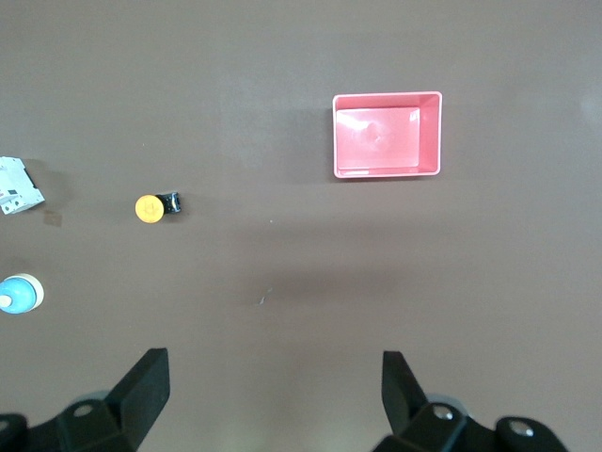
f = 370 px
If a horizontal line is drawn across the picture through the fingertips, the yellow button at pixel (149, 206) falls above it.
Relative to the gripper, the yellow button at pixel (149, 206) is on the left.
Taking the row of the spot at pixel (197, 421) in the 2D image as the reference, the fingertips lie above it.
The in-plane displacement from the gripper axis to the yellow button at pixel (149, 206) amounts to 20 centimeters left and 5 centimeters up.
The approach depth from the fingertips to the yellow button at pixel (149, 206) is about 35 centimeters.
